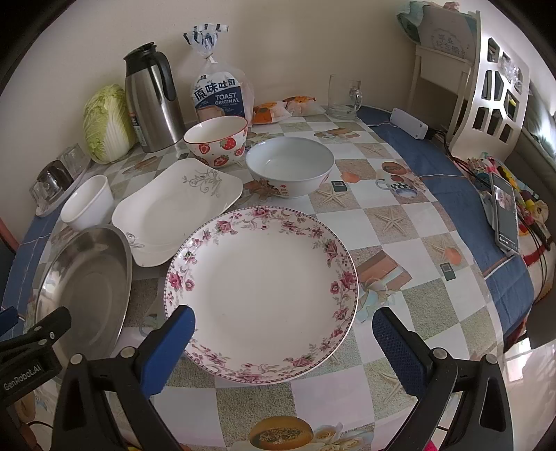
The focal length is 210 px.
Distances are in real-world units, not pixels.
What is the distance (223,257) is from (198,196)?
121 millimetres

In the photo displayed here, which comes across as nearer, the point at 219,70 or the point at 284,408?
the point at 284,408

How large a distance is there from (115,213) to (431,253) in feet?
1.471

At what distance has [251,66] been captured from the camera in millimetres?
425

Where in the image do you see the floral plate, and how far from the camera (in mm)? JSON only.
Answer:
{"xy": [260, 291], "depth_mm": 206}

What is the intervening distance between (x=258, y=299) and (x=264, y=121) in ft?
1.345

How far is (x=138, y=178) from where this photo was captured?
348 mm

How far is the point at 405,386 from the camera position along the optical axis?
0.203ft

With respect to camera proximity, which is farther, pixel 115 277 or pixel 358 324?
pixel 115 277

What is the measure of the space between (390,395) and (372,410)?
0.021m

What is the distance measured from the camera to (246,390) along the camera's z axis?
0.499ft

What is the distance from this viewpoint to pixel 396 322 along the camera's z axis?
0.083 meters

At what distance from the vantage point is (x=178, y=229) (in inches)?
10.05

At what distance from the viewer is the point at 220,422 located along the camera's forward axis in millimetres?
132

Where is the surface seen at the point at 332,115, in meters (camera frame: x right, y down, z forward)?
(0.135, -0.344, 0.480)

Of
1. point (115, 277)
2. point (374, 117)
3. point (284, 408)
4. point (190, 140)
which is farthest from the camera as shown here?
point (374, 117)

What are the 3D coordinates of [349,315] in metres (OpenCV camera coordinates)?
(0.056, 0.059, 0.165)

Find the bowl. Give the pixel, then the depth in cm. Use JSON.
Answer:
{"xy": [290, 167], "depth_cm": 29.6}

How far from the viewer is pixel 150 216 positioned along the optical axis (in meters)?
0.274
